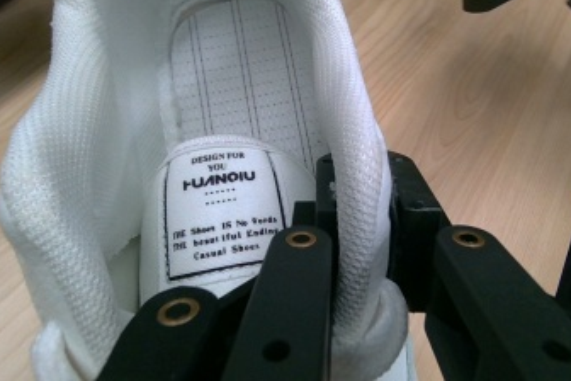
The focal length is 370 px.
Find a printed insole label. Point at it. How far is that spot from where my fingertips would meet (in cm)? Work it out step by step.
Where the fingertips would meet: pixel (357, 183), depth: about 11.2 cm
Printed insole label: pixel (223, 198), depth: about 12.4 cm
Forward = object depth - fingertip depth = 12.4 - 11.2 = 1.2 cm
Right of the fingertips: about -4.4 cm
Down from the fingertips: about 0.5 cm
Straight-line distance = sqrt(forward^2 + right^2 + down^2) = sqrt(1.2^2 + (-4.4)^2 + 0.5^2) = 4.6 cm
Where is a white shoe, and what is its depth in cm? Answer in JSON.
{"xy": [206, 77], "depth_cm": 16.4}
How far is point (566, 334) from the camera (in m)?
0.052
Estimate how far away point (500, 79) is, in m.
0.310
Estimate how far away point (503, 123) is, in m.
0.293
